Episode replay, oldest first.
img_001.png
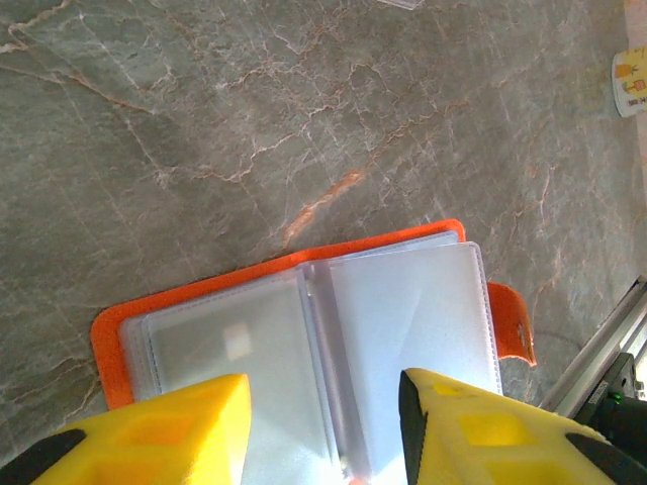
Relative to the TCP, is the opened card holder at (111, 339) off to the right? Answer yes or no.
No.

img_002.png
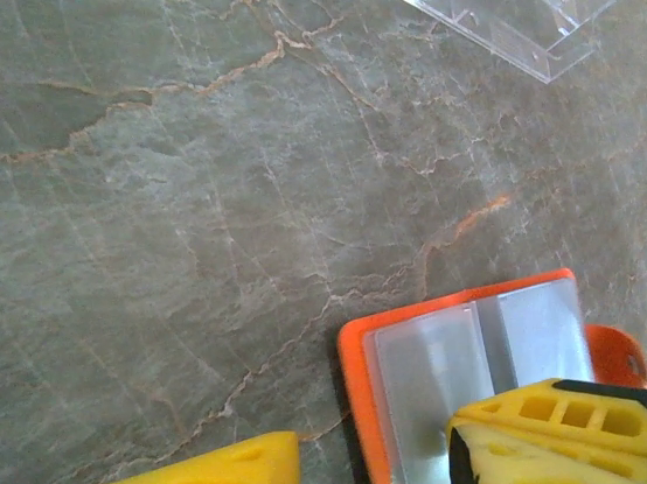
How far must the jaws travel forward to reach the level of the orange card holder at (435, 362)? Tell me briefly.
0.06 metres ahead.

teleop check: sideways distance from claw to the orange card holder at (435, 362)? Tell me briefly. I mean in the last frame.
Around 0.02 metres to the right.

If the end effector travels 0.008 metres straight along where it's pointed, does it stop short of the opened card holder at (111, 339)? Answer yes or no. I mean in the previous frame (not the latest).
Yes.

